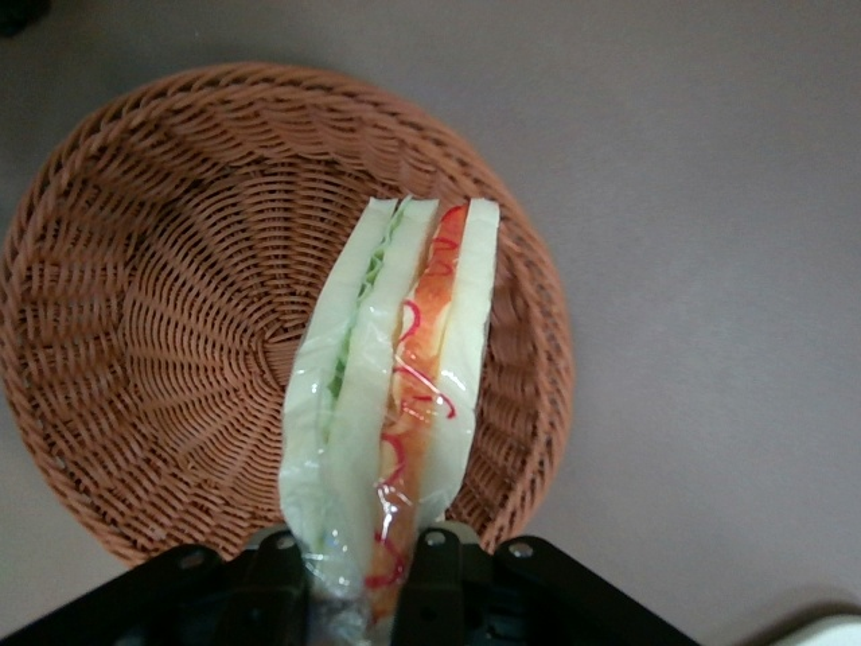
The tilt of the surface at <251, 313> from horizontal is 8 deg.
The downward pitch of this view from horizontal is 76 deg.
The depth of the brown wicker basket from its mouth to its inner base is 4 cm.
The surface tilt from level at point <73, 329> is 59 deg.
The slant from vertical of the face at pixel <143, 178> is 30 deg.
